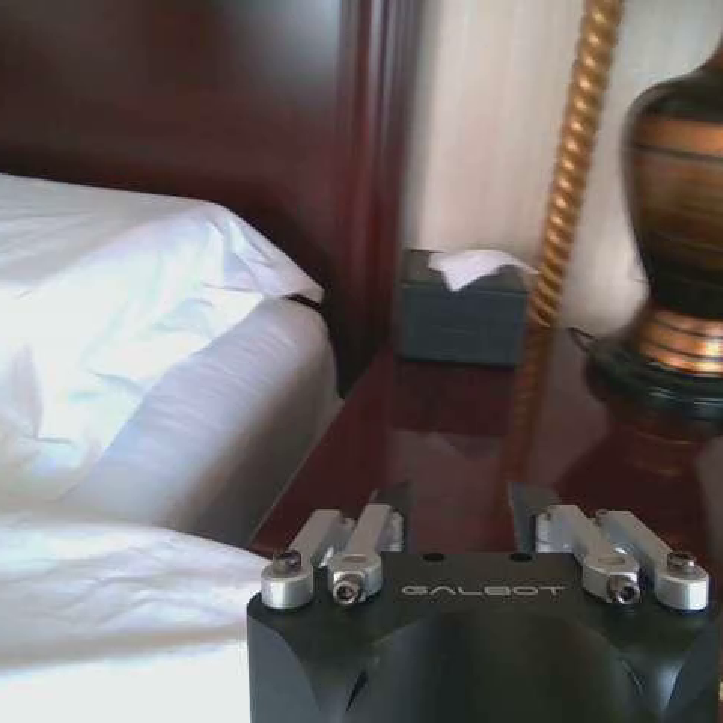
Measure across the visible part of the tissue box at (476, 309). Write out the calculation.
Actual size ≈ 12.5 cm
Edge pixels: (401, 303), (525, 313)
Size in pixels = sqrt((525 - 401)^2 + (313 - 303)^2) = 124 px
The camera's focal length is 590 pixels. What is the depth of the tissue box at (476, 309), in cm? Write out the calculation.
Depth = focal length * actual size / size in pixels = 590 * 12.5 / 124 = 59.5 cm
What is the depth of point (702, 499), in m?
0.451
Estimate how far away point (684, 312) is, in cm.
54.6
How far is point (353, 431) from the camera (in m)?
0.490
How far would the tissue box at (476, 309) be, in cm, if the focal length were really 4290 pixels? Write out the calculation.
Depth = focal length * actual size / size in pixels = 4290 * 12.5 / 124 = 432.5 cm
